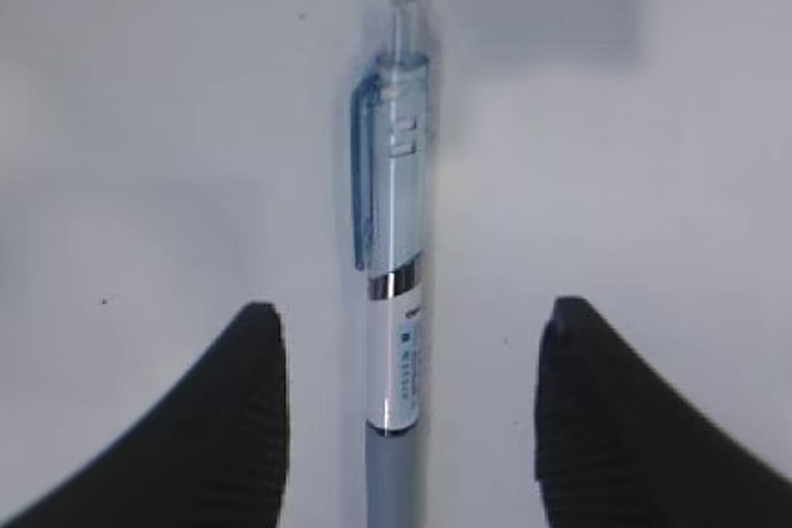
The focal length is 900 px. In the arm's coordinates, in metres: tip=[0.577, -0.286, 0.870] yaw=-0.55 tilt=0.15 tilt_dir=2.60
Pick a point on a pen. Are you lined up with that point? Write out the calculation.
Pen: at (387, 109)
Going straight down, the gripper lands at: (452, 118)
Error right in the image ~ -0.013 m
Error up in the image ~ 0.004 m
Image right, in the arm's axes = (cos(yaw), sin(yaw)) = (cos(-0.55), sin(-0.55)) = (0.853, -0.523)
Image up, in the arm's axes = (-sin(yaw), cos(yaw)) = (0.523, 0.853)
Move = error right * image right + error up * image up = -0.013 * (0.853, -0.523) + 0.004 * (0.523, 0.853) = (-0.009, 0.010) m
New position = tip + move = (0.577, -0.286) + (-0.009, 0.010) = (0.568, -0.276) m
Length of the move = sqrt((-0.009)**2 + 0.010**2) = 0.013 m
Lined up (within 0.02 m)? 0.013 < 0.02, so yes
